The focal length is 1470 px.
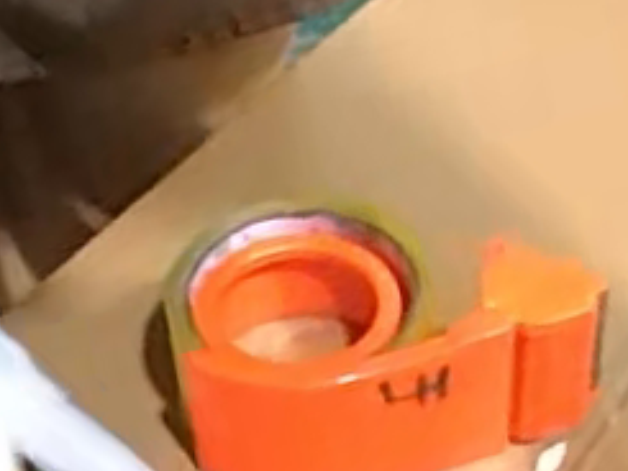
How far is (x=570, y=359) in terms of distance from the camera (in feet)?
1.633

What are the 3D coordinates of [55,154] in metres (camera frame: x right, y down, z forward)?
(-0.127, -0.040, 0.722)

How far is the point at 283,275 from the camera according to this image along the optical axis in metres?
0.551

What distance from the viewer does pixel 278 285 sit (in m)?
0.553

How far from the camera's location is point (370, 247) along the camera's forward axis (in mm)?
527

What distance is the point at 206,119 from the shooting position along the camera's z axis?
65.5 cm

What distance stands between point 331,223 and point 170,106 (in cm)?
15.6

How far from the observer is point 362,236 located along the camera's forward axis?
0.536m

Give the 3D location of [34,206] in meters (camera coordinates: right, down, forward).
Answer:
(-0.140, -0.015, 0.738)

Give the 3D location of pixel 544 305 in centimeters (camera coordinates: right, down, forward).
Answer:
(7.6, 2.3, 48.1)

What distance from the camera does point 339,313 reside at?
1.819 feet

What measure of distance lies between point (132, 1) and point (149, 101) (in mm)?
79

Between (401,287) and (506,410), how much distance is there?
0.056m

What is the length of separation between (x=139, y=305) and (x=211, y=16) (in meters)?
0.121

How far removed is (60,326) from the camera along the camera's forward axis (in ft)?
1.915

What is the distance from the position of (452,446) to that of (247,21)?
19.7 centimetres

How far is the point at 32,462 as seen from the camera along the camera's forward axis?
48.8 cm
